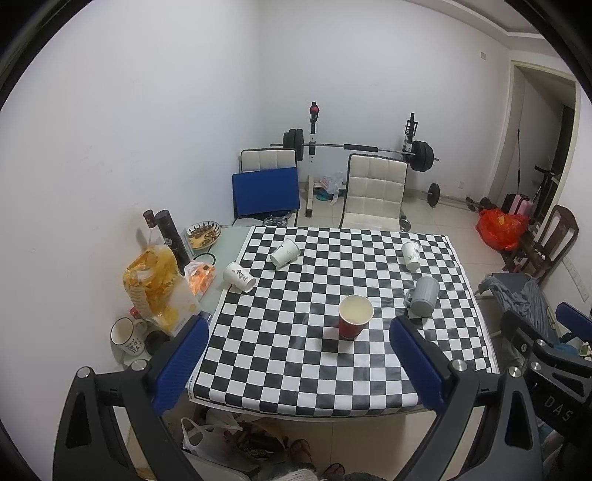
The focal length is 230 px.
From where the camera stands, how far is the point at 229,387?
0.48 m

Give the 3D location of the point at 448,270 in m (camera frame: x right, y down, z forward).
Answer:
(0.586, 0.076, 0.736)

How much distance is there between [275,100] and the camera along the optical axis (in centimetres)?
197.4

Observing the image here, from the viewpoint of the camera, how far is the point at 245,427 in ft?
2.68

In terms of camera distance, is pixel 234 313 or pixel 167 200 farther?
pixel 167 200

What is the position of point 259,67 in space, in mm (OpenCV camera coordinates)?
(-359, -1740, 1614)

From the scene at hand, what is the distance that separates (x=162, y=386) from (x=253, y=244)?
81.9cm

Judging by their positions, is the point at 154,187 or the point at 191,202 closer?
the point at 154,187

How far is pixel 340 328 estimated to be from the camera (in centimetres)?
56.3

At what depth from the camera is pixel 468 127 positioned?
5.954ft

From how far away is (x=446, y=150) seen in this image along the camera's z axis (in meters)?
2.09

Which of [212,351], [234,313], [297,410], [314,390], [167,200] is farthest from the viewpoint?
[167,200]

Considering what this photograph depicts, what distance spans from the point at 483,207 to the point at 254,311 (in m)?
3.08

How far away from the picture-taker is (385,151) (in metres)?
2.02

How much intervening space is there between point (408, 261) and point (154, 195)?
3.087 feet

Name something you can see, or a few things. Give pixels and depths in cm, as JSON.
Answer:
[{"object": "dark bottle", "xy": [172, 233], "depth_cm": 63.8}, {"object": "worktop", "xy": [233, 237], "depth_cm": 91.1}, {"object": "white mug", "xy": [126, 335], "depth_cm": 49.3}, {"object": "checkered cloth", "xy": [281, 355], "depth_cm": 54.7}, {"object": "grey mug", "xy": [424, 296], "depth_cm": 57.8}, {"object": "white paper cup", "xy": [411, 255], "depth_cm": 72.9}]

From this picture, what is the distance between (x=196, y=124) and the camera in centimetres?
88.1

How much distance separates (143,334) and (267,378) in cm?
40.1
